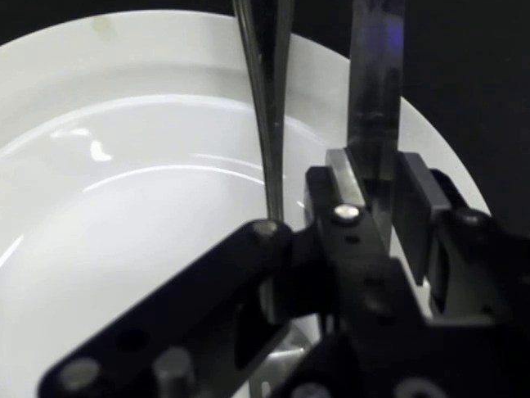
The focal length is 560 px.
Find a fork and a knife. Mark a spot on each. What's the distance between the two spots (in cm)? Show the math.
Fork: pixel (264, 24), depth: about 17.7 cm
Knife: pixel (378, 47), depth: about 16.2 cm
Gap across the image: about 3.4 cm
Depth gap = 17.7 - 16.2 = 1.5 cm
Distance = sqrt(gap across the image^2 + depth gap^2) = sqrt(3.4^2 + 1.5^2) = 3.7 cm
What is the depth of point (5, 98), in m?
0.181
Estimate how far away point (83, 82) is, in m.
0.183
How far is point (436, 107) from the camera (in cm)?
20.5
